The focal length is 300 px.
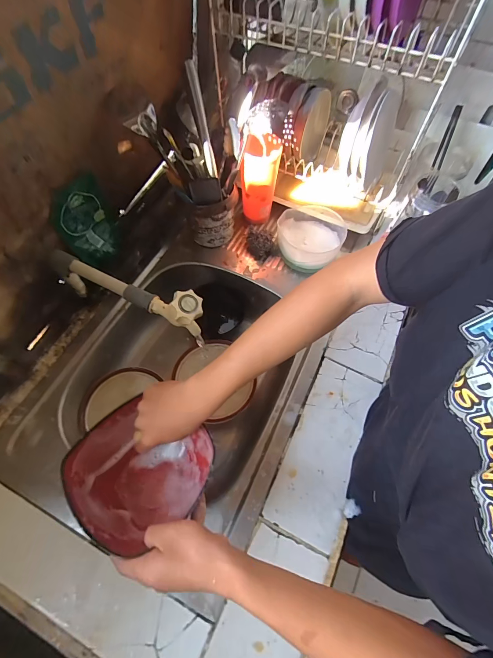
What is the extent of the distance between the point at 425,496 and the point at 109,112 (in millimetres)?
751

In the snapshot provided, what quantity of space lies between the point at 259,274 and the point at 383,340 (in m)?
0.299

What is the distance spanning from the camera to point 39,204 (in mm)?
501

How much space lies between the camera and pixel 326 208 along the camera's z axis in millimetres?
721

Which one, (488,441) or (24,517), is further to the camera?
(24,517)

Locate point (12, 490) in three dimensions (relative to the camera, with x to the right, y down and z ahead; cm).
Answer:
(-37.8, 26.1, 48.5)

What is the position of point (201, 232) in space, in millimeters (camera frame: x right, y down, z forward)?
(-101, -219, 682)

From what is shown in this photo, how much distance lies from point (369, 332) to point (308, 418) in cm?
21.8

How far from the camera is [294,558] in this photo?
450mm

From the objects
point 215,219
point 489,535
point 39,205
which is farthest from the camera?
point 215,219

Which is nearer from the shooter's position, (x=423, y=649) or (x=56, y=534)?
(x=423, y=649)

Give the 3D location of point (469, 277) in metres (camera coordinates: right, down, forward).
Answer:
(0.181, -0.042, 0.243)

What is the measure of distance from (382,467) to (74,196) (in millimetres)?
659

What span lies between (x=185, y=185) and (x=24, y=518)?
1.987 feet

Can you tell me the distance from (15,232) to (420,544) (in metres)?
0.677

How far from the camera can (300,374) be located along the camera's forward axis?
57.1 centimetres

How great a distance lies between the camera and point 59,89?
0.443 metres

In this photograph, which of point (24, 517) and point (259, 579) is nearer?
point (259, 579)

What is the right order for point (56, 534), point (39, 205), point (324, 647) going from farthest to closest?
point (39, 205) → point (56, 534) → point (324, 647)

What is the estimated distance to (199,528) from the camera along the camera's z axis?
325mm

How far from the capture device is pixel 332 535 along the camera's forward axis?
466 millimetres

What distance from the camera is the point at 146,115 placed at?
52.0 cm

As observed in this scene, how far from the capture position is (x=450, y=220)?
0.835 ft
